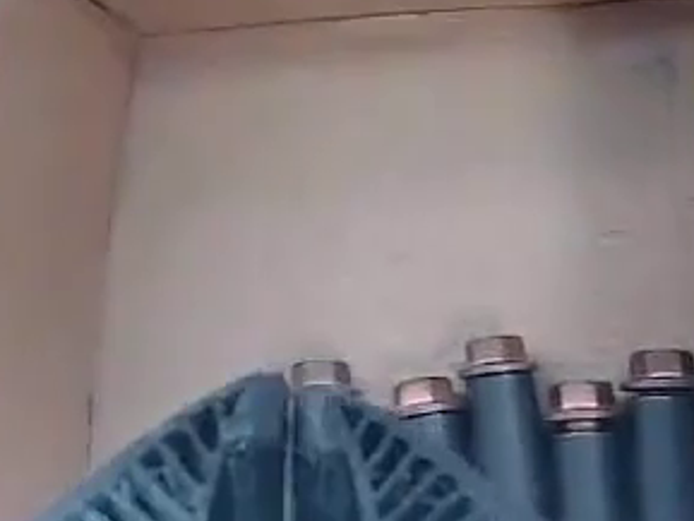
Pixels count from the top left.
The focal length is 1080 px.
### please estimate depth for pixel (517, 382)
10.7 inches

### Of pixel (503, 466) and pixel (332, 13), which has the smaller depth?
pixel (503, 466)

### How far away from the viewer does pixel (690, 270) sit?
10.8 inches

